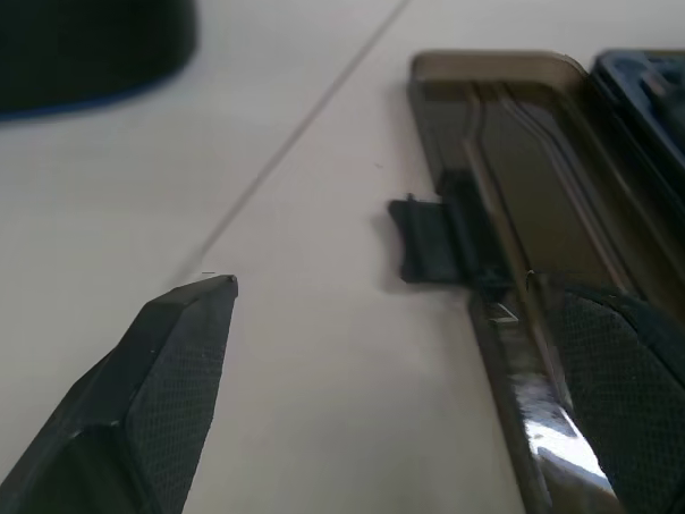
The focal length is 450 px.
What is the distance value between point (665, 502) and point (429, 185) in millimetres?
127

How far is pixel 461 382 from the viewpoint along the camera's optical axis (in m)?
0.125

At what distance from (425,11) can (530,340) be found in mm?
207

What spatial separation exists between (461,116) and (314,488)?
15.5 centimetres

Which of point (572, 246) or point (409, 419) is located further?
point (572, 246)

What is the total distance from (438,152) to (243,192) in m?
0.077

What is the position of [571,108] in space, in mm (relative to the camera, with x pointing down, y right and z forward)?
(-67, 103, 199)

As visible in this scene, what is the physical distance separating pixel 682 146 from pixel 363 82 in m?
0.133

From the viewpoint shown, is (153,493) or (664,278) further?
(664,278)

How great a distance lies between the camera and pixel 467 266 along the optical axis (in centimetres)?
14.2

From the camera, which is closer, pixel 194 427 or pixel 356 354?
pixel 194 427

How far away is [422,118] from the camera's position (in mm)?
187

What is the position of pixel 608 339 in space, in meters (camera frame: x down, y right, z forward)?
(0.014, 0.045, 0.075)

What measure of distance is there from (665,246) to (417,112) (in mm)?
107

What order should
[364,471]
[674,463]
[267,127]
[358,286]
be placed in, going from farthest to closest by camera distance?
[267,127] → [358,286] → [364,471] → [674,463]

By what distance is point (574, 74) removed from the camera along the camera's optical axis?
0.206 m

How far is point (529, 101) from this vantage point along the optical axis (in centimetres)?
19.9

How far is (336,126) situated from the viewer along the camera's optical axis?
19.1cm

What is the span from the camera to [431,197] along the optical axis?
6.57 inches

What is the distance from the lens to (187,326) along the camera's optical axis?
0.243ft

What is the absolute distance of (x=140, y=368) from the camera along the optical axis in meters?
0.062

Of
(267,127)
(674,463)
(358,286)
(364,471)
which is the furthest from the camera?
(267,127)

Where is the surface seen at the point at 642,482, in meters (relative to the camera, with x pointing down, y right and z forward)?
(0.034, 0.045, 0.066)
